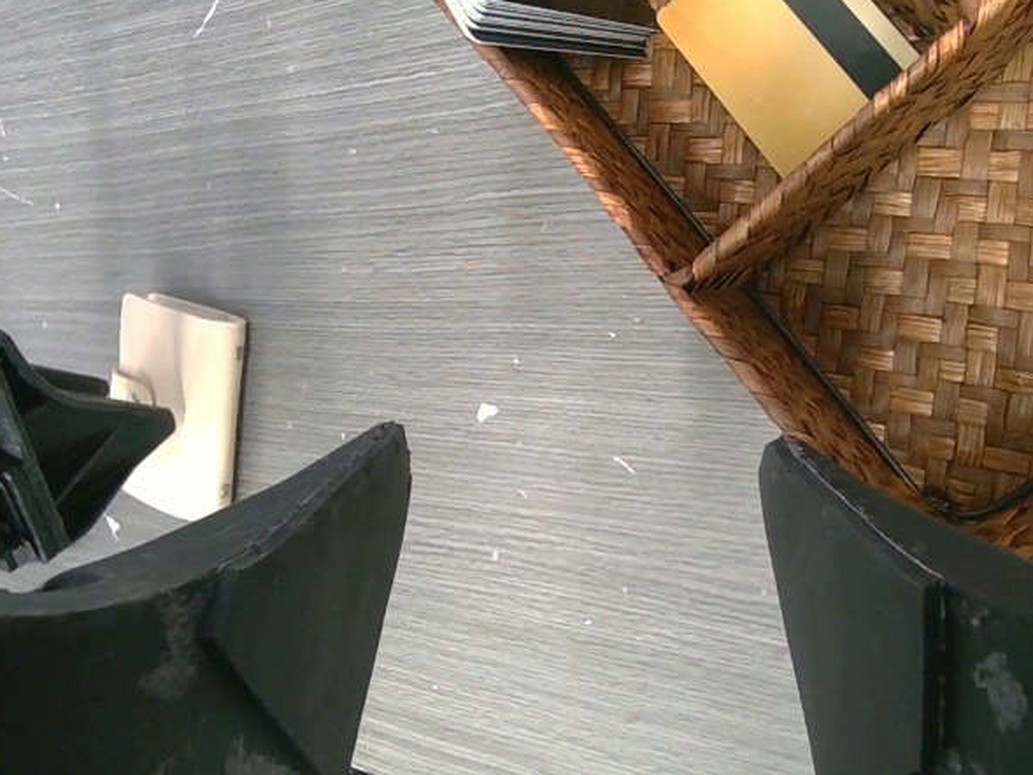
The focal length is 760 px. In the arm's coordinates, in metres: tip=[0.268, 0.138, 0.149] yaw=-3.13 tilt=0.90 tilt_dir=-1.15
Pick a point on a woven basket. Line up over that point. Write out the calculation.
Woven basket: at (1014, 304)
Going straight down, the gripper lands at: (760, 381)
Error right in the picture ≈ 0.078 m
Error up in the picture ≈ 0.028 m
Picture right, in the arm's axes = (cos(yaw), sin(yaw)) = (cos(-3.13), sin(-3.13)) = (-1.000, -0.012)
Picture up, in the arm's axes = (-sin(yaw), cos(yaw)) = (0.012, -1.000)
Move = error right × picture right + error up × picture up = 0.078 × (-1.000, -0.012) + 0.028 × (0.012, -1.000) = (-0.078, -0.029) m
Target = tip + move = (0.268, 0.138) + (-0.078, -0.029) = (0.190, 0.109) m
Length of the move = √((-0.078)² + (-0.029)²) = 0.083 m
Lined up before moving (within 0.02 m)? 0.083 ≥ 0.02, so no
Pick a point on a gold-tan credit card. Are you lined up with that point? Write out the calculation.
Gold-tan credit card: at (788, 41)
Going straight down, the gripper lands at: (760, 381)
Error right in the picture ≈ 0.010 m
Error up in the picture ≈ 0.113 m
Picture right, in the arm's axes = (cos(yaw), sin(yaw)) = (cos(-3.13), sin(-3.13)) = (-1.000, -0.012)
Picture up, in the arm's axes = (-sin(yaw), cos(yaw)) = (0.012, -1.000)
Move = error right × picture right + error up × picture up = 0.010 × (-1.000, -0.012) + 0.113 × (0.012, -1.000) = (-0.009, -0.113) m
Target = tip + move = (0.268, 0.138) + (-0.009, -0.113) = (0.259, 0.025) m
Length of the move = √((-0.009)² + (-0.113)²) = 0.113 m
Lined up (within 0.02 m)? 0.113 ≥ 0.02, so no
